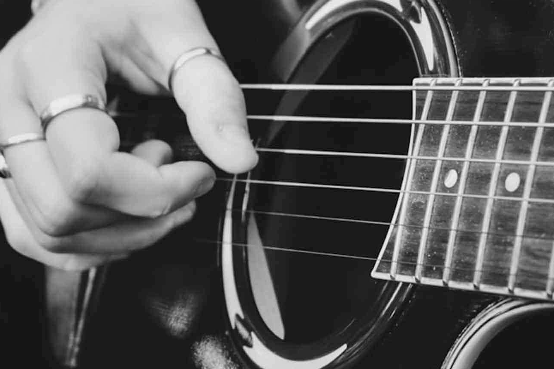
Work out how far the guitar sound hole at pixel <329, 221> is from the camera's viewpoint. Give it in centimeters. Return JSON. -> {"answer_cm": 33.4}
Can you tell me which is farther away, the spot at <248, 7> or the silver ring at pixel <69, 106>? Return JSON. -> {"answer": "spot at <248, 7>"}
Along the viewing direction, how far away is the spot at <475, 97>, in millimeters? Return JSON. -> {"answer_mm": 277}
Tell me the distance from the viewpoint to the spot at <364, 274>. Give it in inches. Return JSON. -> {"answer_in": 12.5}
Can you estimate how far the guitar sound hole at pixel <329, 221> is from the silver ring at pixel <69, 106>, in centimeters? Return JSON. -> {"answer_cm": 8.8}
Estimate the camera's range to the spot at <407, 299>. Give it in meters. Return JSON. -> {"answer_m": 0.291}
